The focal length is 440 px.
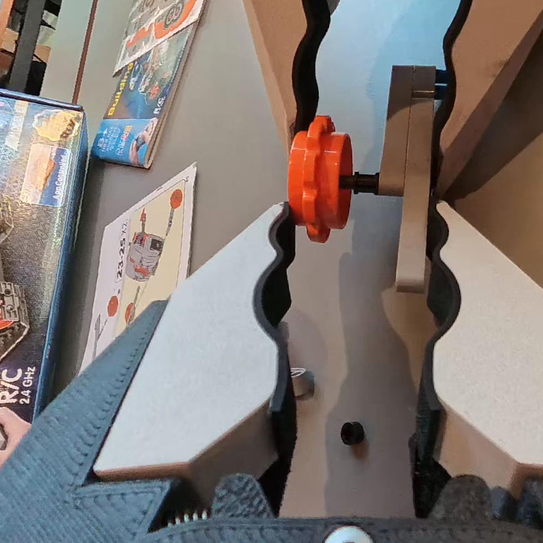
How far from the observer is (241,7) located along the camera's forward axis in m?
0.291

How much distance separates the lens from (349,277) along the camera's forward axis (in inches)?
6.75

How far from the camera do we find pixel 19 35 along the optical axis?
1875 millimetres

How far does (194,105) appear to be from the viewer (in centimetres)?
31.0

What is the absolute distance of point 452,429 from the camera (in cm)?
6.6

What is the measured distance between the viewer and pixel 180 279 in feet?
0.879

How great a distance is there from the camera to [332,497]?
158 mm
